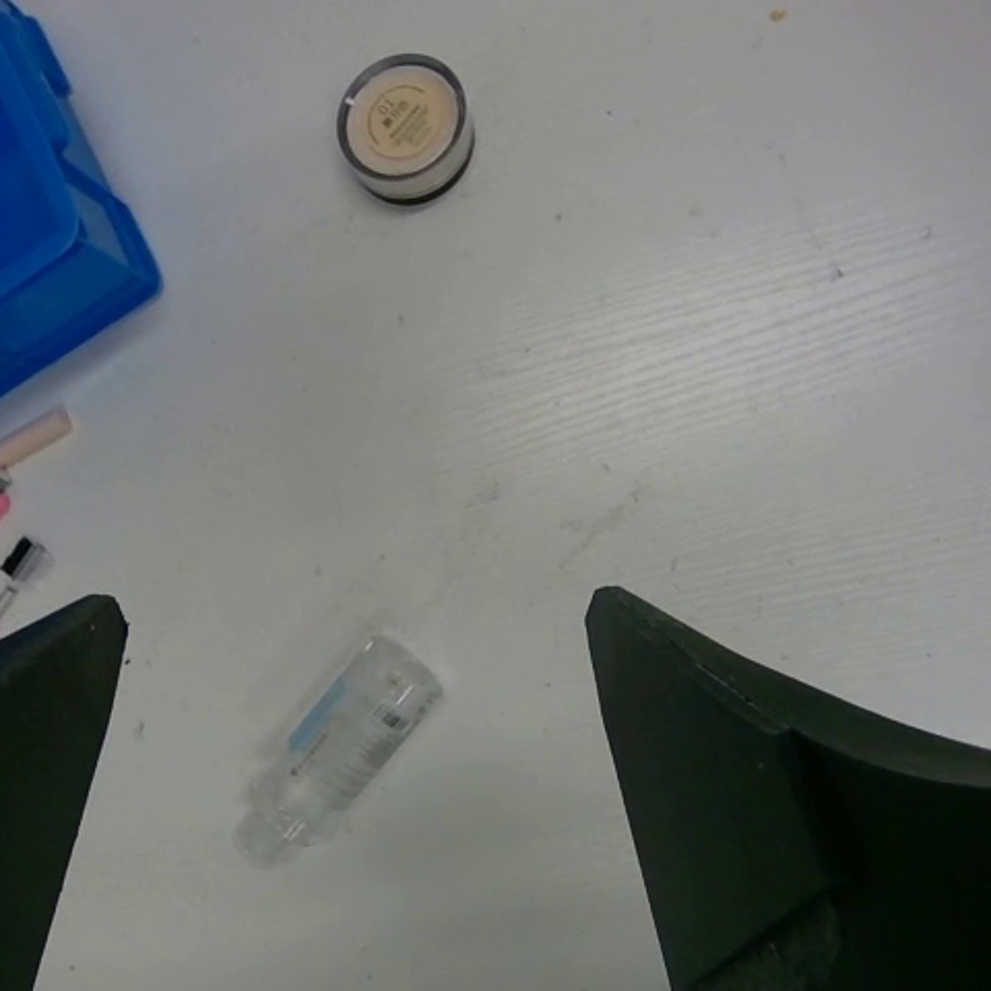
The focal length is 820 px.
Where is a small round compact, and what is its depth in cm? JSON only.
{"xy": [403, 122], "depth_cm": 37.5}
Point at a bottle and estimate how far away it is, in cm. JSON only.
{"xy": [370, 711], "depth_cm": 35.2}
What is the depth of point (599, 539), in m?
0.368
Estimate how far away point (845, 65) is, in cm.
35.3
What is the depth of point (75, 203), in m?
0.353
